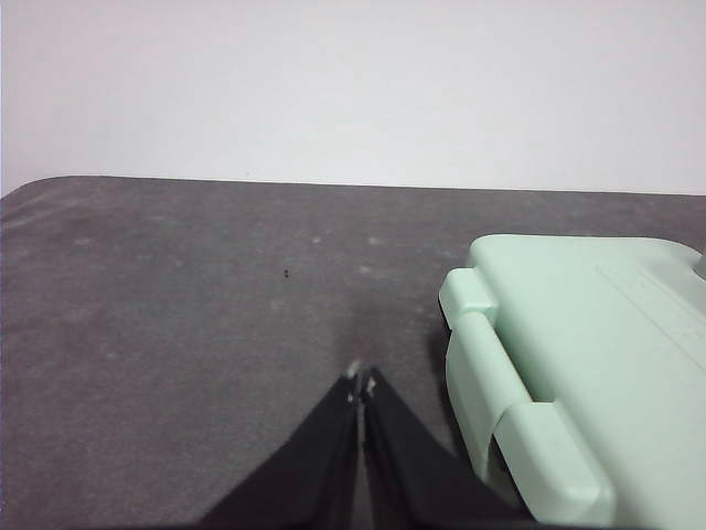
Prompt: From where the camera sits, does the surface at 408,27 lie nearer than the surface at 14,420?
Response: No.

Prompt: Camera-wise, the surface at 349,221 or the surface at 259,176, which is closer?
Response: surface at 349,221

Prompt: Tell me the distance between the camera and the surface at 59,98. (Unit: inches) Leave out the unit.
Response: 25.0

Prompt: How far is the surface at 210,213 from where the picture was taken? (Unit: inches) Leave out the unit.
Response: 23.5

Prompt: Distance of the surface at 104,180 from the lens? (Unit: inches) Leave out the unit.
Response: 26.8

